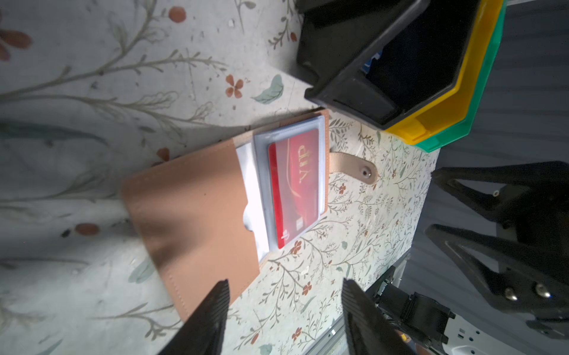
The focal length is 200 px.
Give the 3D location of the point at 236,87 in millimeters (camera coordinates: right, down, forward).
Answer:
(-28, -50, 118)

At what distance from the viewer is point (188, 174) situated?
0.103 meters

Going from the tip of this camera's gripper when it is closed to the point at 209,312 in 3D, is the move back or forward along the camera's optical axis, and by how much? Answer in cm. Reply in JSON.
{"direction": "back", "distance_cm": 2.2}

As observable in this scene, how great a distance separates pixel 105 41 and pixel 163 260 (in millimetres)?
94

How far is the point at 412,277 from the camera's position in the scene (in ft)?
2.375

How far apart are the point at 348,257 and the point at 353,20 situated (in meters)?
0.294

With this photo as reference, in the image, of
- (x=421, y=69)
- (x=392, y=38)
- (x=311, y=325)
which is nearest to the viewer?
(x=392, y=38)

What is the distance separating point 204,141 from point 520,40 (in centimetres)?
83.5

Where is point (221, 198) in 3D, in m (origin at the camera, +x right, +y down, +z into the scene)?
(-0.037, 0.012, 0.118)

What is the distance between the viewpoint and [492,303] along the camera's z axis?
14.5cm

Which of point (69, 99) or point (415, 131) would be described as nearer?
point (69, 99)

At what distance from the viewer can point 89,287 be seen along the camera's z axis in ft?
0.306

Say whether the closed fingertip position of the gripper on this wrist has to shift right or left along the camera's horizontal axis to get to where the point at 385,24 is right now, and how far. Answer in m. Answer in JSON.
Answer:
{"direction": "right", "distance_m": 0.046}

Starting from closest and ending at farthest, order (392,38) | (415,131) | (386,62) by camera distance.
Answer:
(392,38) < (386,62) < (415,131)

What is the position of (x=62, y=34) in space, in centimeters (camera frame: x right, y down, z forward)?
(-7.8, -4.7, 7.0)

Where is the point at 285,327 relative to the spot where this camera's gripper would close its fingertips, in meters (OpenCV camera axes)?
(0.002, 0.114, 0.137)

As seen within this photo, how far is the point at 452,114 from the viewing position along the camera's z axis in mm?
249

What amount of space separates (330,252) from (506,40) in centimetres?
74.1

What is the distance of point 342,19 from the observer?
114 millimetres

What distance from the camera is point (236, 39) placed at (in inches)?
4.37

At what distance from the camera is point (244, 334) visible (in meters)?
0.183

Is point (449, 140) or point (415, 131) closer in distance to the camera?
point (415, 131)

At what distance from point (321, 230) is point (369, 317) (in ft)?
0.532

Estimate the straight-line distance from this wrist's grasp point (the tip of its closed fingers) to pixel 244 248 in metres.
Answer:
0.053

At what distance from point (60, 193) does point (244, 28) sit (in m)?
0.112

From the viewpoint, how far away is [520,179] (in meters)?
0.145

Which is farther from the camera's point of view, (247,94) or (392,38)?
(247,94)
